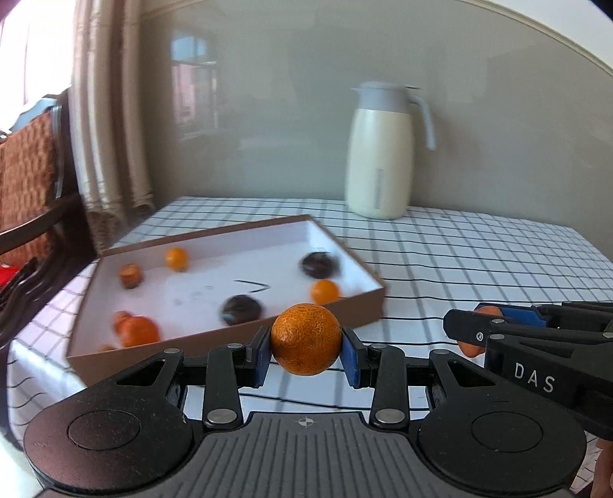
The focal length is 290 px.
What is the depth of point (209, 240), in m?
0.397
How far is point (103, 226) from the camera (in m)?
0.601
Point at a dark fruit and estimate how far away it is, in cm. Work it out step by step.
Location: (241, 308)
Edges: (221, 313), (260, 304)
Apparent size = √((260 − 221)² + (313 − 304)²) = 40 px
Physical size ≈ 4.0 cm
Depth = focal length × physical size ÷ apparent size = 290 × 4.0 ÷ 40 = 29.0 cm
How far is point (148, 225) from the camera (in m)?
0.524
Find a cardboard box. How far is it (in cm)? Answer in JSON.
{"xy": [254, 260], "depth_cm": 40.2}
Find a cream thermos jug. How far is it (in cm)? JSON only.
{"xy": [379, 156], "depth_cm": 48.1}
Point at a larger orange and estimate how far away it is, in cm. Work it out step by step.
Location: (305, 334)
Edges: (306, 303), (306, 375)
Apparent size = 375 − 303 = 72 px
Physical size ≈ 3.5 cm
Depth = focal length × physical size ÷ apparent size = 290 × 3.5 ÷ 72 = 14.1 cm
